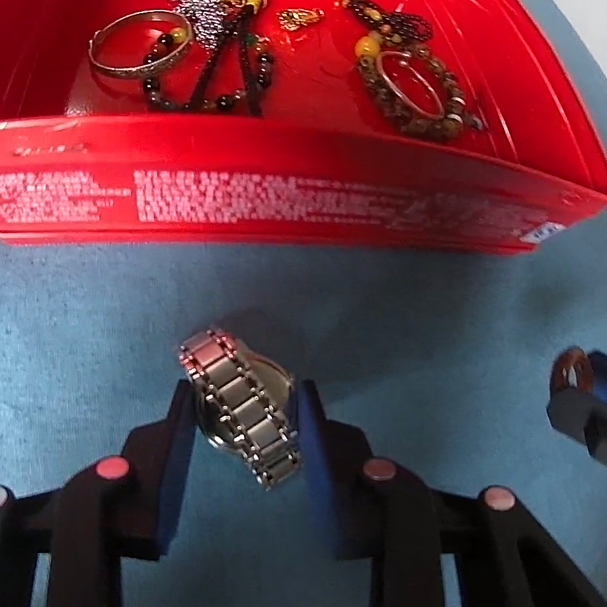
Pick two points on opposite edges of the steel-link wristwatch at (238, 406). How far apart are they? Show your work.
Real size ≈ 3.1 cm
Endpoints: (209, 443), (274, 363)
Size in the image = √((274 - 209)² + (443 - 363)²) = 103 px
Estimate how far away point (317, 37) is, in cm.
18.1
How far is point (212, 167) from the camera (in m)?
0.093
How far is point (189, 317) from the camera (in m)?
0.131
